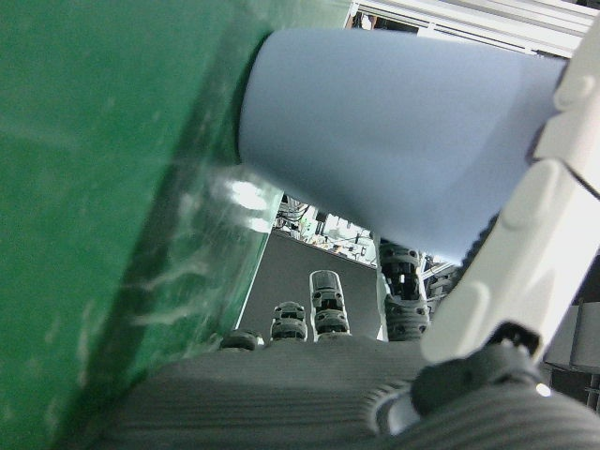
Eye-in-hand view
### I want to know how far the point at column 67, row 395 is from the camera. (Unit: centimeters) No need to be exact. Digits only.
8

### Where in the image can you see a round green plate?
round green plate not found

